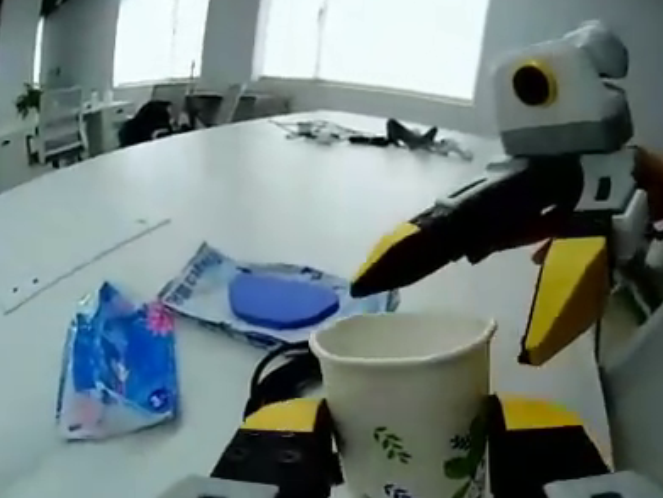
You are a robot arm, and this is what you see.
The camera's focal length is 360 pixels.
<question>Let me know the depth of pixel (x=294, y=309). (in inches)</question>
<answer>It's roughly 12.4 in from the lens.</answer>
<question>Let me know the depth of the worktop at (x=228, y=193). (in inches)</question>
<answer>It's roughly 24.0 in from the lens.</answer>
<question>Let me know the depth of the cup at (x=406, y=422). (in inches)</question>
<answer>It's roughly 3.4 in from the lens.</answer>
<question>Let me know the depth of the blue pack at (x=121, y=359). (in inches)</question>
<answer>It's roughly 9.3 in from the lens.</answer>
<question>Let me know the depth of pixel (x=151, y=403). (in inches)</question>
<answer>It's roughly 8.3 in from the lens.</answer>
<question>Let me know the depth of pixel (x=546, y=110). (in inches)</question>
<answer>It's roughly 6.1 in from the lens.</answer>
